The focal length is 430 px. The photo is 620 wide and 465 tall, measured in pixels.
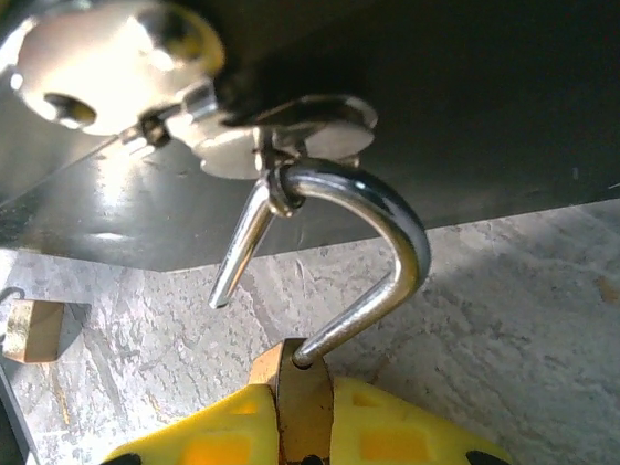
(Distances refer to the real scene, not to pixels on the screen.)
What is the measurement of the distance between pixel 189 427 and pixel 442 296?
0.189 ft

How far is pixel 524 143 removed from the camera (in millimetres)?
62

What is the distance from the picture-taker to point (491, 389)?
8.4 centimetres

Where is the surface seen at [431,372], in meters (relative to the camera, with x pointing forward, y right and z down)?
(0.092, 0.026, 0.030)

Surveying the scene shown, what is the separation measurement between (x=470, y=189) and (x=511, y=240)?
19 millimetres

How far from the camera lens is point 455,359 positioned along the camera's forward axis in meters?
0.09

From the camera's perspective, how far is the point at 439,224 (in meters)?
0.10

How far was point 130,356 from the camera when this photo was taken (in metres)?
0.16

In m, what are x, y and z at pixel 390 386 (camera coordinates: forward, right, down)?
(0.097, 0.018, 0.035)

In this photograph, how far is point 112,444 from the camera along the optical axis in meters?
0.16

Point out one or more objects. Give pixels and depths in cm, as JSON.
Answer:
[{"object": "padlock", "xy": [305, 423], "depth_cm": 8.0}, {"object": "shackle", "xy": [391, 226], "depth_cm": 5.4}]

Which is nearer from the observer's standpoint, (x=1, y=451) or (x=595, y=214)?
(x=595, y=214)

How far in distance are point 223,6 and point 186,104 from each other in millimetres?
13

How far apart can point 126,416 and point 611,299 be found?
15.9cm

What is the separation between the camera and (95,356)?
18.1 cm

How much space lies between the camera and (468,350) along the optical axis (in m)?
0.09

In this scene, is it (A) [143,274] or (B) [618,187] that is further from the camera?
(A) [143,274]

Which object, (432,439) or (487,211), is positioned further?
(487,211)
